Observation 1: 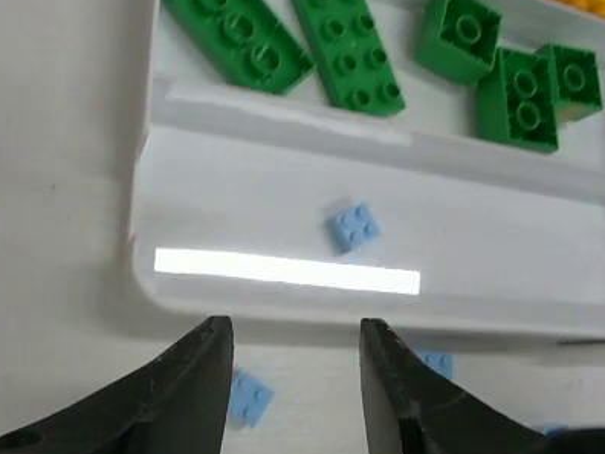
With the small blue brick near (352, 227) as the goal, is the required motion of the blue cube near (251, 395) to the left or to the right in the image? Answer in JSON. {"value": "right"}
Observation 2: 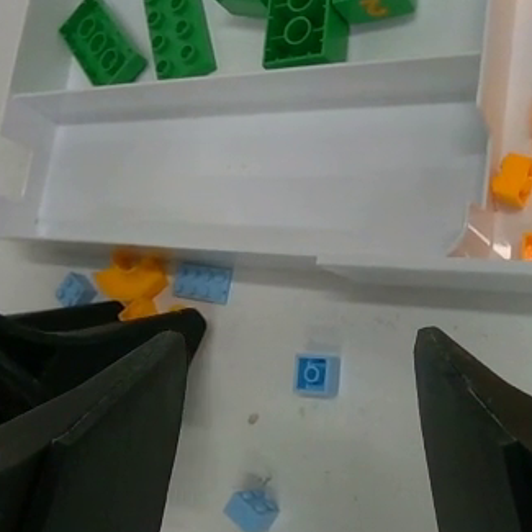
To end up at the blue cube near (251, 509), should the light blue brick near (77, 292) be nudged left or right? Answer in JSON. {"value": "right"}
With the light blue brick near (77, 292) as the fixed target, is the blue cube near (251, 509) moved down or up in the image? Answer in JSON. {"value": "up"}
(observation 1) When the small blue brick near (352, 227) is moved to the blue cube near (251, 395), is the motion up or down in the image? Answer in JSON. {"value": "down"}
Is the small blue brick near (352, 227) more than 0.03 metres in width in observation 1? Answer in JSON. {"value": false}
